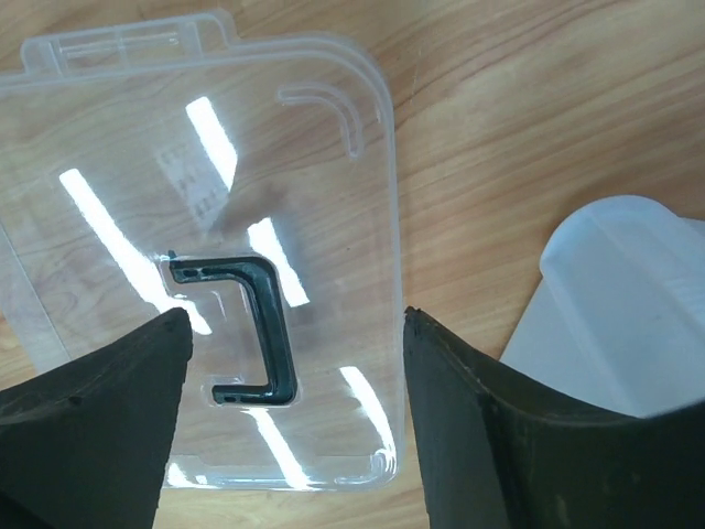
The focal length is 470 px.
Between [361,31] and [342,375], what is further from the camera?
[342,375]

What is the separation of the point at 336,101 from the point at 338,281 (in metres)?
0.076

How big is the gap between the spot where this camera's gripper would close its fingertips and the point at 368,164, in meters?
0.066

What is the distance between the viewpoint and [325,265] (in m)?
0.201

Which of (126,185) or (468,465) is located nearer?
(468,465)

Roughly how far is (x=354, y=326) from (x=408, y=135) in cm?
9.1

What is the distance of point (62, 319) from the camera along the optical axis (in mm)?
220

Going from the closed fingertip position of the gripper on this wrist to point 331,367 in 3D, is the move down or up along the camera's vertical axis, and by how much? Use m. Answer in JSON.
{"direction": "down", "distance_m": 0.034}

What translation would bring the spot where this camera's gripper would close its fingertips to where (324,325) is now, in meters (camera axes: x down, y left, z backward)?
(0.011, -0.006, -0.071)

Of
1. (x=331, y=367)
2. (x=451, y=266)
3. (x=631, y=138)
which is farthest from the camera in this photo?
(x=331, y=367)

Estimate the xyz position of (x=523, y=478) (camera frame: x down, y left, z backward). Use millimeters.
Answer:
(28, -22, -64)

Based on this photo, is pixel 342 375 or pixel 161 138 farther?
pixel 342 375

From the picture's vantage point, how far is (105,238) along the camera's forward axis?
0.195 meters

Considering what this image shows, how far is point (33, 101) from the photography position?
16.4cm

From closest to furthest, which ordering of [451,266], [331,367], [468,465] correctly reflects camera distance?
[468,465] → [451,266] → [331,367]

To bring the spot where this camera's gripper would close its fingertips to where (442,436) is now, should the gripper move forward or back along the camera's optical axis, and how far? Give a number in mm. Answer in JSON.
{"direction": "back", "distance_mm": 46}

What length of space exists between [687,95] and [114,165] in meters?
0.204

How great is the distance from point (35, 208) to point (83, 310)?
0.054 metres

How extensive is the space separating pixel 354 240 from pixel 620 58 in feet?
0.356

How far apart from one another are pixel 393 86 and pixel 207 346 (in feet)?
0.483

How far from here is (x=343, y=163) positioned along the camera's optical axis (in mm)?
177

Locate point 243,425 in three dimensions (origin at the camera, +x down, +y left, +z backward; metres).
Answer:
(0.090, 0.061, -0.259)

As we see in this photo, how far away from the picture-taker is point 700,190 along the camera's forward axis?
7.14 inches

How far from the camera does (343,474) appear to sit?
27.9 centimetres

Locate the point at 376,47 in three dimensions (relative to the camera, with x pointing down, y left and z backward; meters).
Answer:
(-0.071, -0.008, -0.155)

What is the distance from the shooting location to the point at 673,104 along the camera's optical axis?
165mm

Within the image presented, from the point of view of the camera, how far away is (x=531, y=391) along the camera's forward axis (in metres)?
0.084
